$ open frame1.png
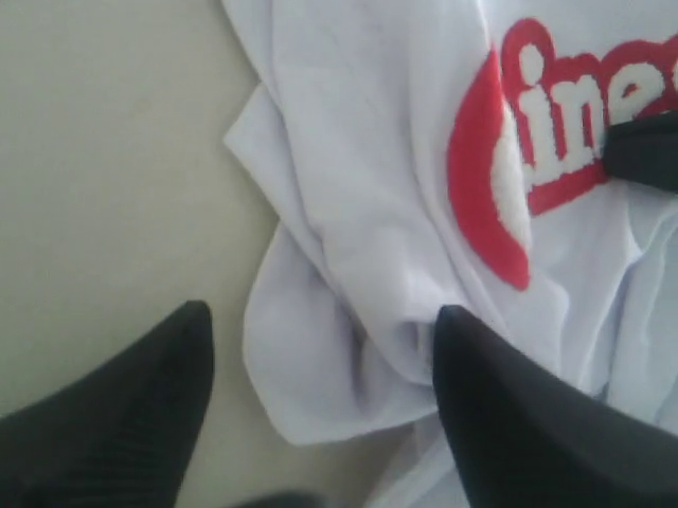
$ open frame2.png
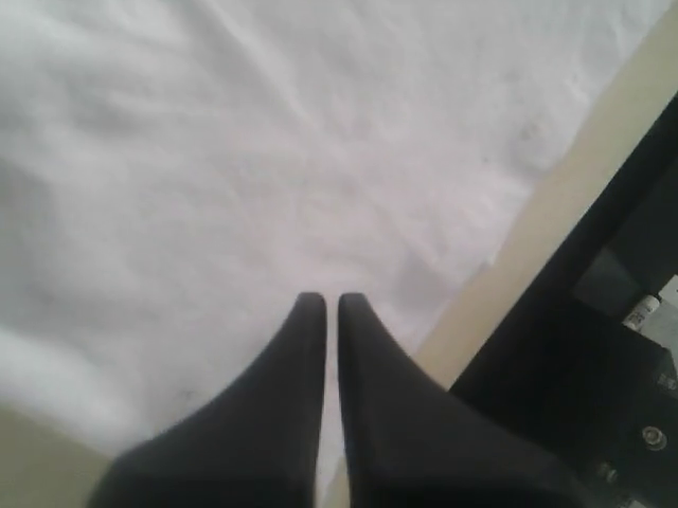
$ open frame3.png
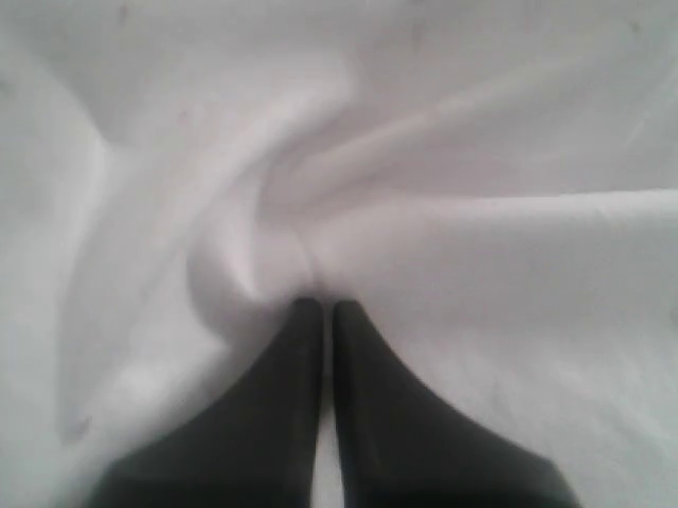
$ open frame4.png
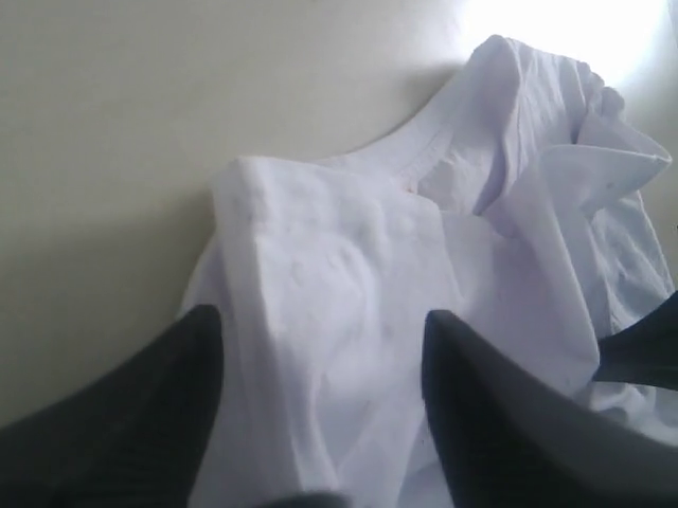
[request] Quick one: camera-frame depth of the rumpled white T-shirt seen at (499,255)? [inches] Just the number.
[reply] 9.9
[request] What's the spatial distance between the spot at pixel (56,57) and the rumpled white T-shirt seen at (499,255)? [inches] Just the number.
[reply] 7.8
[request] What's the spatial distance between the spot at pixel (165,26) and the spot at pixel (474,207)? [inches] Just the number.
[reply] 6.0
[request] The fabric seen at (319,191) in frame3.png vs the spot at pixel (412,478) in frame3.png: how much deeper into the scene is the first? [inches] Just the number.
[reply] 3.0
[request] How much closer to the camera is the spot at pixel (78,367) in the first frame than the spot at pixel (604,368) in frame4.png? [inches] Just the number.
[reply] 7.8
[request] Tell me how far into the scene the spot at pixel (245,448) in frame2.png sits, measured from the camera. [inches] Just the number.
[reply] 2.6
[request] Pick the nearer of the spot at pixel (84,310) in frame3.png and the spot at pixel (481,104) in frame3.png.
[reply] spot at pixel (84,310) in frame3.png
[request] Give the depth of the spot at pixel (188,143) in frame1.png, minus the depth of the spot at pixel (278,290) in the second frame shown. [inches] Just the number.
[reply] -1.9
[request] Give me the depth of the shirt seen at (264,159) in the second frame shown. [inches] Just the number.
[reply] 6.9
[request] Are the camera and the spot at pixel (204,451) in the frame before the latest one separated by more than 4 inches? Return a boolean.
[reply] False
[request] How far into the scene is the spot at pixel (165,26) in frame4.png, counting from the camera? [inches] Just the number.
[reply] 6.4
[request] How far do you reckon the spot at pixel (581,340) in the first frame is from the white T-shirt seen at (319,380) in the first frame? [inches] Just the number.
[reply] 5.8
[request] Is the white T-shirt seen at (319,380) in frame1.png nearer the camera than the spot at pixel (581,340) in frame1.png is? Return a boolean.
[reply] True
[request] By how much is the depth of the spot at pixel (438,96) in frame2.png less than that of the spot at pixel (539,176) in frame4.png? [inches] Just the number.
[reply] 1.3
